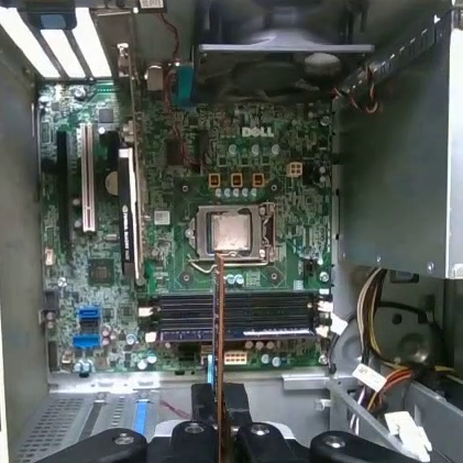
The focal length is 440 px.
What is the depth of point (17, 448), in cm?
28.3
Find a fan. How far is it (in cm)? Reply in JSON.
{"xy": [273, 50], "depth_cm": 22.1}
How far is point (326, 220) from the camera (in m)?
0.371
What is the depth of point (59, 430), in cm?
31.0
